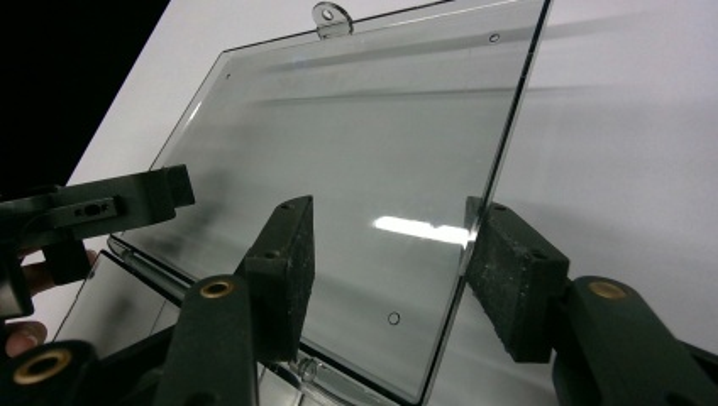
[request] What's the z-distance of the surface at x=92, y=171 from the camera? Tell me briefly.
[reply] Looks like 0.373m.
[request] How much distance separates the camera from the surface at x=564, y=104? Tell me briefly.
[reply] I'd estimate 0.128m.
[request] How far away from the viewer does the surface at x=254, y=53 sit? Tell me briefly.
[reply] I'd estimate 0.273m.
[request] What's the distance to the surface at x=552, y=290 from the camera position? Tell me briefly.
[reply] 0.066m, roughly.
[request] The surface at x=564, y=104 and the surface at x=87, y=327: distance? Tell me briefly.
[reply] The distance is about 0.309m.
